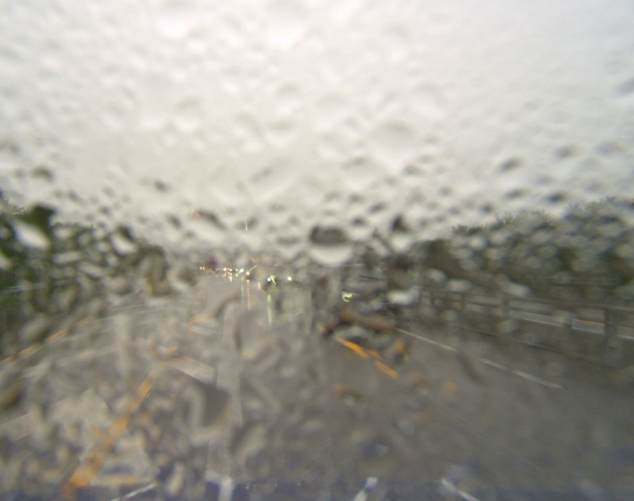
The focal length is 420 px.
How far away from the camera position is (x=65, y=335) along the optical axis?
381 inches

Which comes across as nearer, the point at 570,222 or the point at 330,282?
the point at 330,282

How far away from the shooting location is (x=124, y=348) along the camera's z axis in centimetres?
801

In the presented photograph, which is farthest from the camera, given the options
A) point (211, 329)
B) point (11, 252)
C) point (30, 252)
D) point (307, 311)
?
point (30, 252)

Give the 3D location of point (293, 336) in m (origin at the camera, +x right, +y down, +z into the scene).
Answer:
(-0.66, 2.07, 9.99)

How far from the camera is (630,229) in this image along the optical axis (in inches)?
1940

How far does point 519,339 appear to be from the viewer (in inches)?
340

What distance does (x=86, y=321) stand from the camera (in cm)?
1231

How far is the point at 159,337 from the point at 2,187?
31.3 metres

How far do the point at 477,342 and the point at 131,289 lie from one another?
27.1m

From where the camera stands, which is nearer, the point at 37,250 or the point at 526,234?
the point at 37,250

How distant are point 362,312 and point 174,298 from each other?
14.5 metres

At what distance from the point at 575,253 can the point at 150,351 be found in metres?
54.3

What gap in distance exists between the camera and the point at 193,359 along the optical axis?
23.9ft

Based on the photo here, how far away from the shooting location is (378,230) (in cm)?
7559

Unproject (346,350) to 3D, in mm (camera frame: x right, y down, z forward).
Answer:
(468, 1992, 8462)

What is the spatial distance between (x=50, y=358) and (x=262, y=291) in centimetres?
1971

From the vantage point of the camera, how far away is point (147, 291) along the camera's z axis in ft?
91.2

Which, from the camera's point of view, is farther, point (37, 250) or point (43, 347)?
point (37, 250)

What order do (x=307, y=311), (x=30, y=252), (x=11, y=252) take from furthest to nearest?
(x=30, y=252)
(x=11, y=252)
(x=307, y=311)

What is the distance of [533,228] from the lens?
59.3 m

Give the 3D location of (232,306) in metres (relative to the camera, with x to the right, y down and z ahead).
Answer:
(-3.73, 2.41, 17.38)

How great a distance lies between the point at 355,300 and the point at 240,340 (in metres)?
3.24
